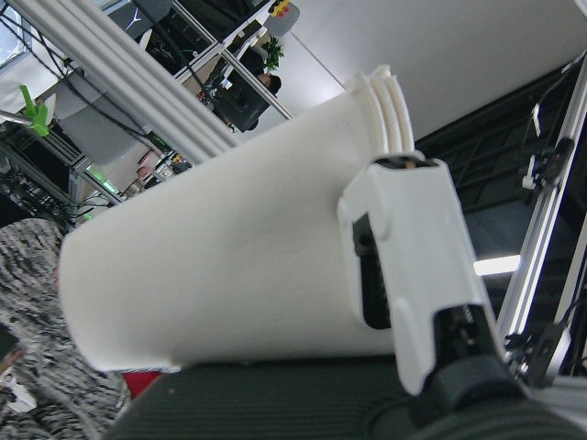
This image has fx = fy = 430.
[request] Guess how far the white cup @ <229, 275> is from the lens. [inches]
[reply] About 5.2 inches.
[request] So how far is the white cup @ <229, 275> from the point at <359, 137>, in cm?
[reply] Approximately 5.9 centimeters.
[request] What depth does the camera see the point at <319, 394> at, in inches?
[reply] 4.4 inches from the camera.
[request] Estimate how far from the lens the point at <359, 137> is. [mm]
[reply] It's 134 millimeters away.
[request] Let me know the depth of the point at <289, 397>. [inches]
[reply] It's roughly 4.4 inches from the lens.
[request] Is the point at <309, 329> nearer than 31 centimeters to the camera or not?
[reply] yes
